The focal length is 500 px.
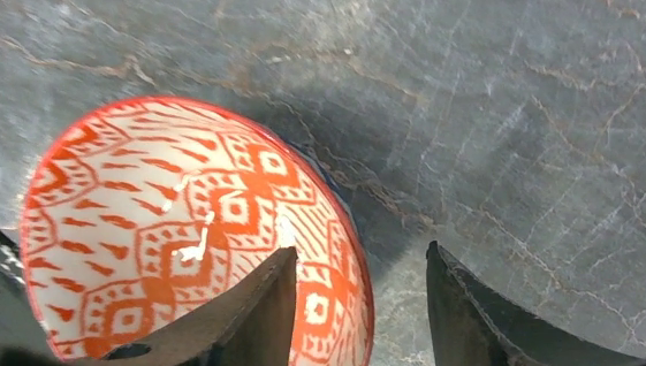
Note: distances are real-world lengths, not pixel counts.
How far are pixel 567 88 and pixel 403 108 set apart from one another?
5.4 cm

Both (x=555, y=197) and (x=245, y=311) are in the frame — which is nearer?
(x=245, y=311)

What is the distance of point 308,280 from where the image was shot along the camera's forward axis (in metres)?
0.18

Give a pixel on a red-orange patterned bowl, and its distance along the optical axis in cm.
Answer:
(168, 223), 19.5 cm

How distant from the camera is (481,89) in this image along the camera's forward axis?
16.4cm

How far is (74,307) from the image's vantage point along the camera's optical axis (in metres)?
0.18

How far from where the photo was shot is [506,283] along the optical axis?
17.6 cm

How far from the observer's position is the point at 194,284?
201 mm

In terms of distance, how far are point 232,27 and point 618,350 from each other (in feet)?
0.60

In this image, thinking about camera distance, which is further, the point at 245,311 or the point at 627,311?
the point at 627,311

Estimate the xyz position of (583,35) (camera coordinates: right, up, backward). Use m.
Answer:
(0.082, 0.047, -0.151)

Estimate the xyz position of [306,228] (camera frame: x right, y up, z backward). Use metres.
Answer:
(-0.005, -0.017, -0.182)

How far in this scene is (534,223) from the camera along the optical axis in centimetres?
16.8

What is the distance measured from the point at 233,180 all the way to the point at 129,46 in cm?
6.9

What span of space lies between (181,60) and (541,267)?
0.15 metres

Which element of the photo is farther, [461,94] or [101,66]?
[101,66]

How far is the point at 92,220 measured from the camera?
0.18 m

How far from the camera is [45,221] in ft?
0.55
